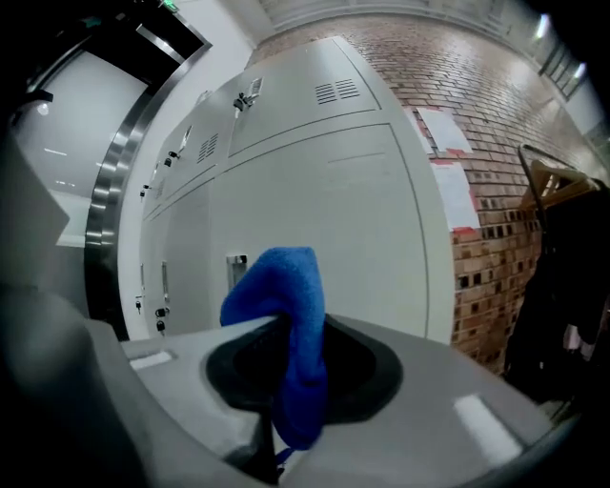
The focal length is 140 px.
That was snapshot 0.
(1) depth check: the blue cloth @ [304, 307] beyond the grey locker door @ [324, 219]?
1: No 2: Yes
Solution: 1
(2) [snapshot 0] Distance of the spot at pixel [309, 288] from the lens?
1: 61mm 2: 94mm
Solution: 2
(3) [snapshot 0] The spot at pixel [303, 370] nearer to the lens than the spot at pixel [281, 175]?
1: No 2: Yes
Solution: 2
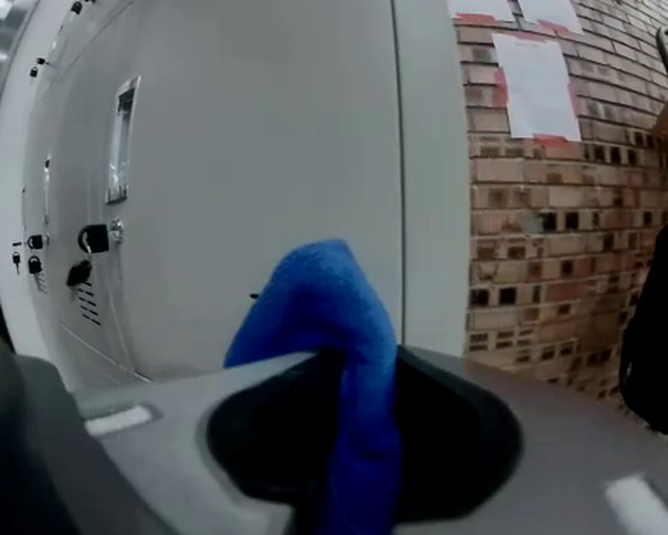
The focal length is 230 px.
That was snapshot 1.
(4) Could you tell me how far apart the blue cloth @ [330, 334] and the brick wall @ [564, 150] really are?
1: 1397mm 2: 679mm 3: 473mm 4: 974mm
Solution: 2
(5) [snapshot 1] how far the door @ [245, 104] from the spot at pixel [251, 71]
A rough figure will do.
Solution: 22mm
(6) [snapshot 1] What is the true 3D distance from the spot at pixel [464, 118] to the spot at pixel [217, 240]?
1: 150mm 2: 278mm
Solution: 1
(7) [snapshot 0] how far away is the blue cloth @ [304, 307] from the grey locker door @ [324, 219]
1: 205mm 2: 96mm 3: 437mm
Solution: 2
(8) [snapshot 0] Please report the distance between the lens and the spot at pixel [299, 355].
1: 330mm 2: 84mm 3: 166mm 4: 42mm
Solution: 2
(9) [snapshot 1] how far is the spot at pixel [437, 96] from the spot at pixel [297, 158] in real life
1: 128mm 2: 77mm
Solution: 2
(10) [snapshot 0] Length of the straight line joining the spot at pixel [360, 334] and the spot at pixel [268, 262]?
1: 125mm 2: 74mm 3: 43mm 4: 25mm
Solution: 2
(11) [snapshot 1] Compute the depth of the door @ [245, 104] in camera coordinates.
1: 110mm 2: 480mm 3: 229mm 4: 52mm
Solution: 1
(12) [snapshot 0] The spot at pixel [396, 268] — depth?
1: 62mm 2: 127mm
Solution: 2
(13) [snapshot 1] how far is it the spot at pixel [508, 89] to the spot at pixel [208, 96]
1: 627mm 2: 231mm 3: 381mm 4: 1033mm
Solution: 1
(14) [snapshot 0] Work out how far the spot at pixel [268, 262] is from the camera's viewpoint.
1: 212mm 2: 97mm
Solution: 2
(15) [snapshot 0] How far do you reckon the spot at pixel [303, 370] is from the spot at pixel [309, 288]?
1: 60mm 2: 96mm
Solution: 1
